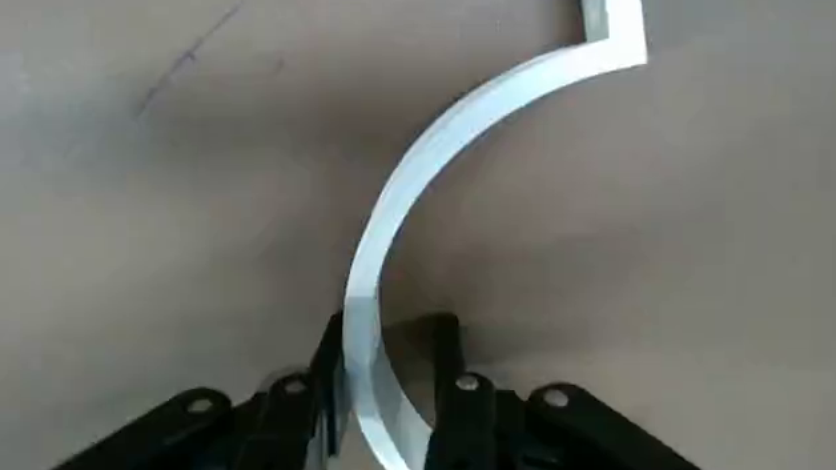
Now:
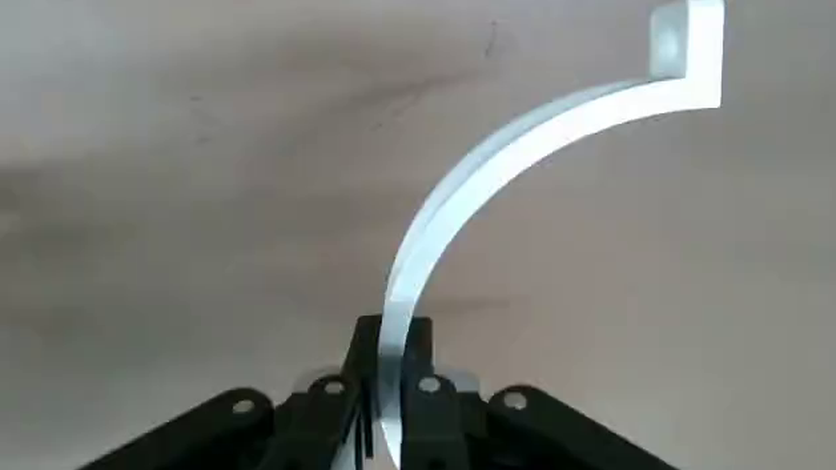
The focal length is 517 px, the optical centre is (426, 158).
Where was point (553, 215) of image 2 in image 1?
[597, 266]
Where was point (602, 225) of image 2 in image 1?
[722, 275]
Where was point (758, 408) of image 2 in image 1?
out of view
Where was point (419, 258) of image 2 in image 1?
moved
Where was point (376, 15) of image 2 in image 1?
out of view
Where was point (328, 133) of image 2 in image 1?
[15, 142]
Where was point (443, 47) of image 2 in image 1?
out of view
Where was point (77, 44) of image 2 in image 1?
out of view
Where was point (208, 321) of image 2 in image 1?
out of view
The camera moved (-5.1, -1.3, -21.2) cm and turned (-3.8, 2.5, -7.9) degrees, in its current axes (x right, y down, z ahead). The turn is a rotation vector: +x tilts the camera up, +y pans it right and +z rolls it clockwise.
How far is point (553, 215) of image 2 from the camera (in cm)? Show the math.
Match in image 1: (597, 266)
Lens distortion: small
Corrected for the turn = (597, 266) rotated by (3.8, -2.5, 7.9) degrees = (557, 250)
Disparity in y = 250 - 215 = 35 px
Pixels from centre = 250 - 158 = 92 px
Depth = (focal length * move down - pixels from centre * move ahead) / disparity = (517 * (-1.3) - 92 * (-21.2)) / 35 = (-672.1 - (-1950.4)) / 35 = 1278.3 / 35 = 36.5 cm
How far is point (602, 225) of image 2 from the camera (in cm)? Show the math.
Match in image 1: (722, 275)
Lens distortion: small
Corrected for the turn = (722, 275) rotated by (3.8, -2.5, 7.9) degrees = (673, 274)
Disparity in x = 673 - 602 = 71 px
Pixels from centre = 673 - 426 = 247 px
Depth = (focal length * move right - pixels from centre * move ahead) / disparity = (517 * (-5.1) - 247 * (-21.2)) / 71 = (-2636.7 - (-5236.4)) / 71 = 2599.7 / 71 = 36.6 cm
